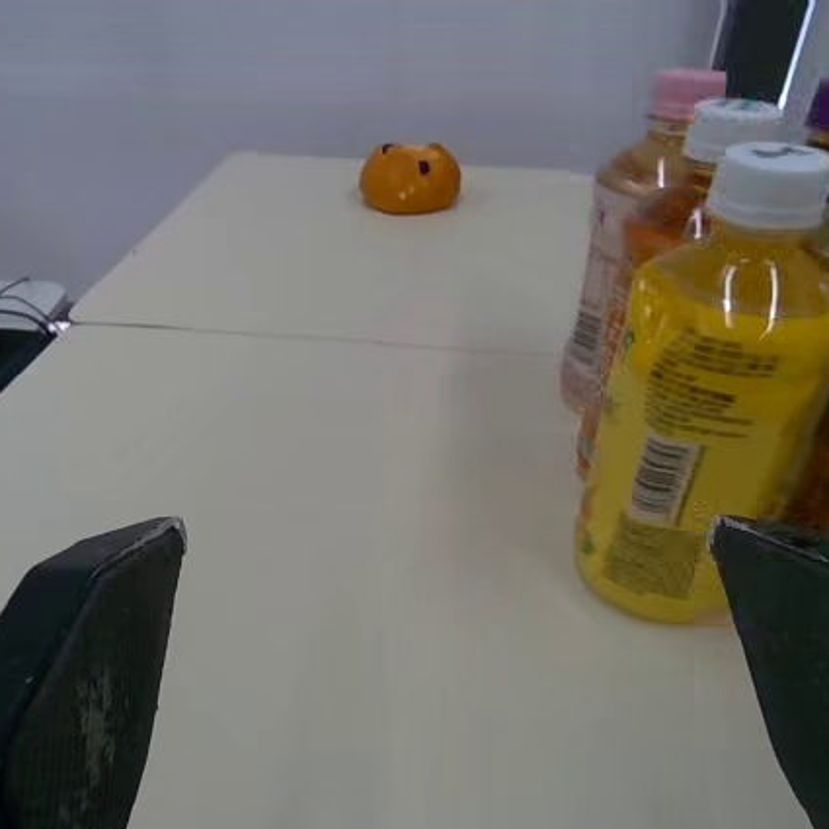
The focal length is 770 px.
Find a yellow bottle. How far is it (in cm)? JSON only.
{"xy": [693, 410], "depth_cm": 22.5}
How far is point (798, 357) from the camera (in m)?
0.211
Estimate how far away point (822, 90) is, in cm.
30.3
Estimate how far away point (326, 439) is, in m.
0.361
